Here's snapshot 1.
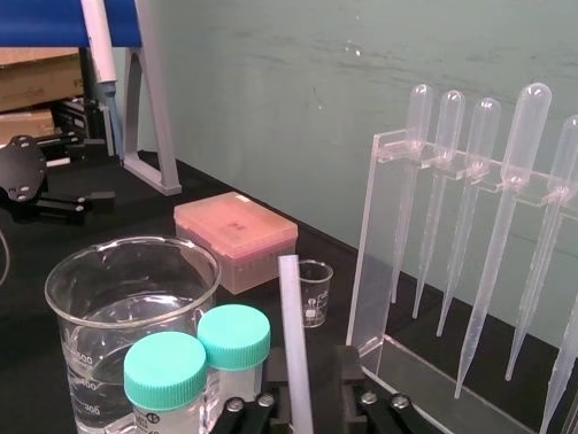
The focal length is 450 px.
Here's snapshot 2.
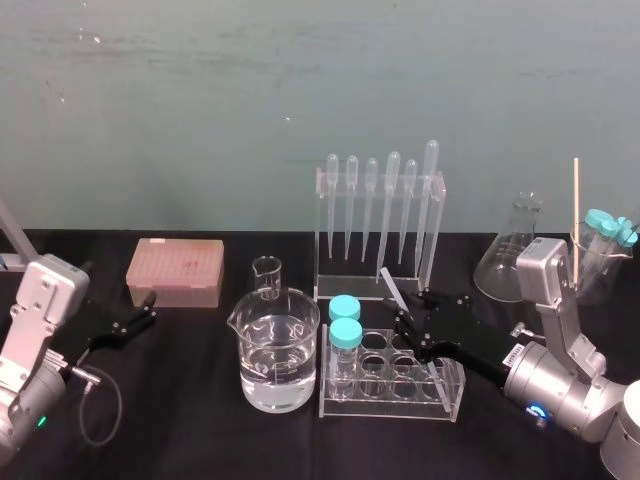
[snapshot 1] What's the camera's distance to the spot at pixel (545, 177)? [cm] 23.1
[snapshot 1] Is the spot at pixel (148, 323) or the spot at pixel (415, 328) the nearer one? spot at pixel (148, 323)
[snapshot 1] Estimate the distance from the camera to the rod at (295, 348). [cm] 15.1
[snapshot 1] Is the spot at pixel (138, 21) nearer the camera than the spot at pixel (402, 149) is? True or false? false
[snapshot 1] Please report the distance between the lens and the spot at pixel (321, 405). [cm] 32.7
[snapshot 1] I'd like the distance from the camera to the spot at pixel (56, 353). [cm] 35.8
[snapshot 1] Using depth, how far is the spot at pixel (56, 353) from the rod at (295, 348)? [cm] 28.7
